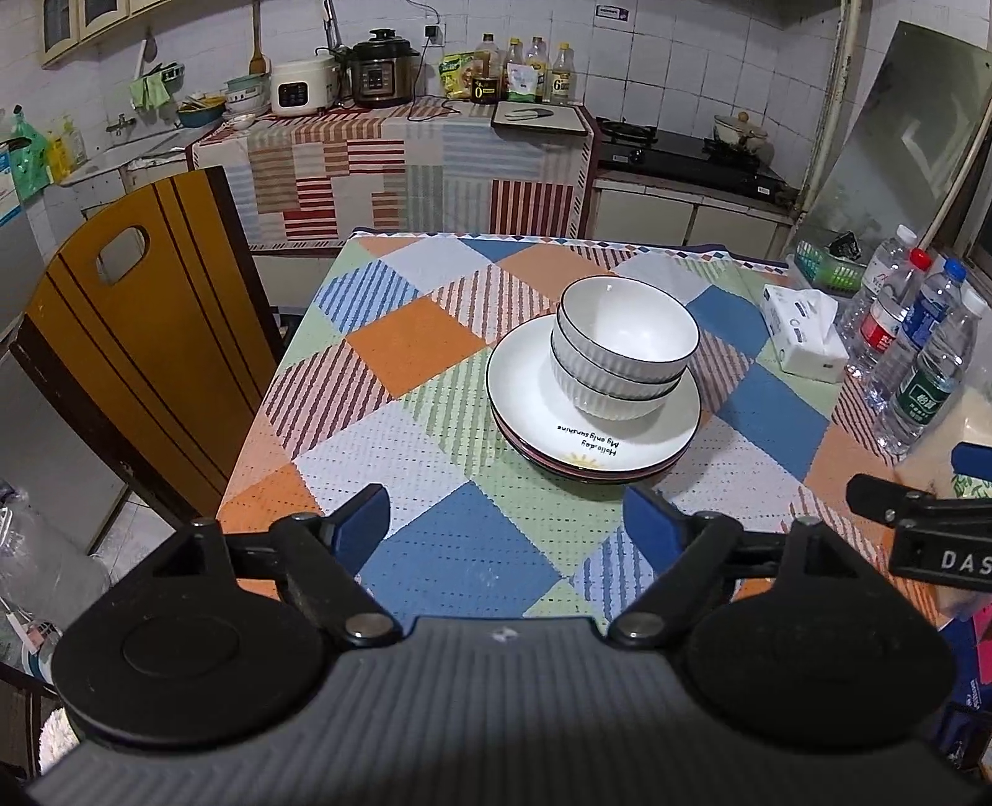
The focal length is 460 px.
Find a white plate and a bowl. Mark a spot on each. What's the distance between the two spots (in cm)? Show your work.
White plate: pixel (532, 404), depth ~ 43.2 cm
Bowl: pixel (632, 328), depth ~ 41.4 cm
Offset across the image ~ 11.5 cm
Depth offset = 43.2 - 41.4 = 1.8 cm
Straight-line distance = sqrt(offset across the image**2 + depth offset**2) = sqrt(11.5**2 + 1.8**2) = 11.6 cm
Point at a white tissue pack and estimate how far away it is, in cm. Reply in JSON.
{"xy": [807, 345], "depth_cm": 48.7}
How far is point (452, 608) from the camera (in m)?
0.319
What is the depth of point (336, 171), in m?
1.296
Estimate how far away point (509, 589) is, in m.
0.333
